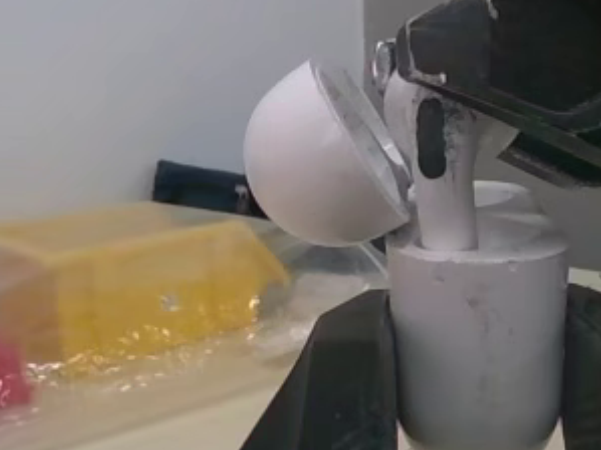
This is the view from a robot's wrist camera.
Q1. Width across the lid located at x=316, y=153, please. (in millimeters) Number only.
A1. 16

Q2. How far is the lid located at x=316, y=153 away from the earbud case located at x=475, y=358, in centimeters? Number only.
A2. 2.7

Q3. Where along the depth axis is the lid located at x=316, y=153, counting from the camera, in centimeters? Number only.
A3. 8.0

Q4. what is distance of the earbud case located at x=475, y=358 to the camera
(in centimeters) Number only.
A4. 8.1

